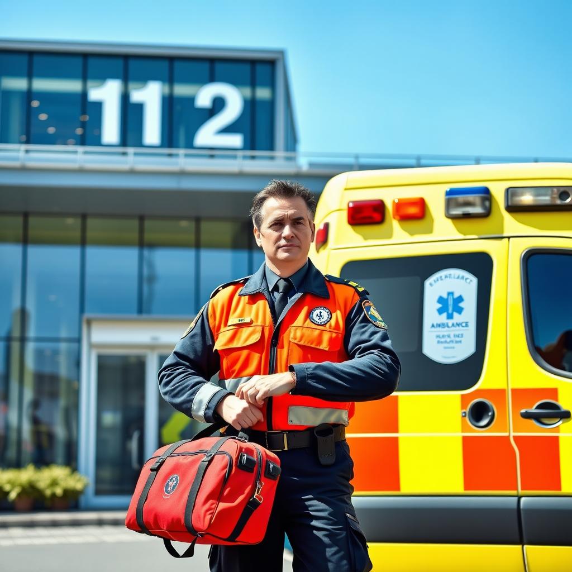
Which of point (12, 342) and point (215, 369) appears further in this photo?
point (12, 342)

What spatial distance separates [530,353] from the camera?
403 centimetres

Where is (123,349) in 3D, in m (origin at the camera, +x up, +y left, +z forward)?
(-1.17, 2.99, 15.73)

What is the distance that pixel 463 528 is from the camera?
390 centimetres

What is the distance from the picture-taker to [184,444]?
263 centimetres

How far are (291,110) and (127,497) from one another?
1218cm

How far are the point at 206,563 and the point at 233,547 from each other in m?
5.78

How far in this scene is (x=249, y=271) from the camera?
1712 centimetres

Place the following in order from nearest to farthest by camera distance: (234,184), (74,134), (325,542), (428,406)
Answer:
(325,542) < (428,406) < (234,184) < (74,134)

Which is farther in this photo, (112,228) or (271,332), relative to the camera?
(112,228)

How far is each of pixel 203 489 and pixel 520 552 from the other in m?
2.04

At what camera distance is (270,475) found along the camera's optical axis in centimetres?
246

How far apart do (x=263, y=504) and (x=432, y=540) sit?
1765 mm

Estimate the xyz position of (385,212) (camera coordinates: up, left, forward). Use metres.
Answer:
(0.38, -0.51, 4.41)

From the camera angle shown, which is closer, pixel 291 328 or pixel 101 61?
pixel 291 328

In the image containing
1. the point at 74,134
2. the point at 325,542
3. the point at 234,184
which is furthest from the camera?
the point at 74,134

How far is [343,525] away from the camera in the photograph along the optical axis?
8.48 ft

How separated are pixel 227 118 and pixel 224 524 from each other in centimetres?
1725

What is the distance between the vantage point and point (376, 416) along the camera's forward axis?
4086 millimetres

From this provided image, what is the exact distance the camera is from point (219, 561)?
2695 mm

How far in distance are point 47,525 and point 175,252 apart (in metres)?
6.21

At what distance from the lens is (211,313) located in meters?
2.92

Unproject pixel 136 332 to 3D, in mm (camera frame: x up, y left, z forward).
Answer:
(-846, 2711, 15531)
